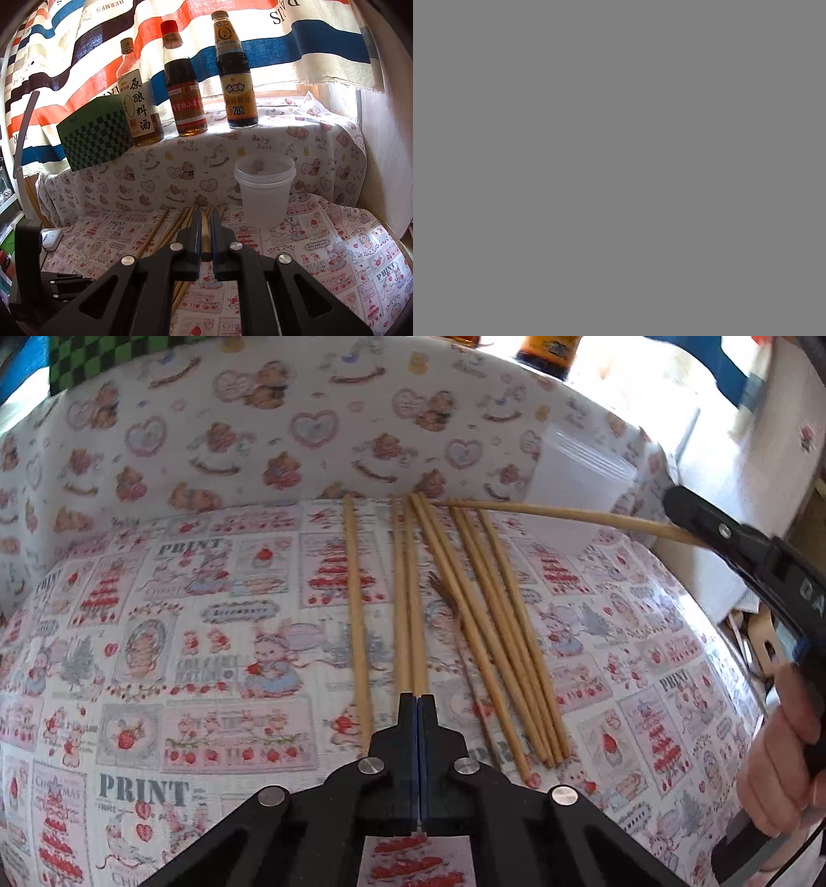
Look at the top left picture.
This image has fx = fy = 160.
**Depth reading at the spot at x=331, y=128? I need it in metres.**
0.221 meters

**Camera distance of the green checked box at pixel x=95, y=139? I need it in metres.**
0.257 meters

**Report the depth value at the spot at x=147, y=236. I need it in metres.**
0.271 meters

**Report the depth value at the spot at x=150, y=86. I need it in metres.**
0.278 meters

**the camera and the spot at x=336, y=172 less than 0.6 meters apart?**
Yes

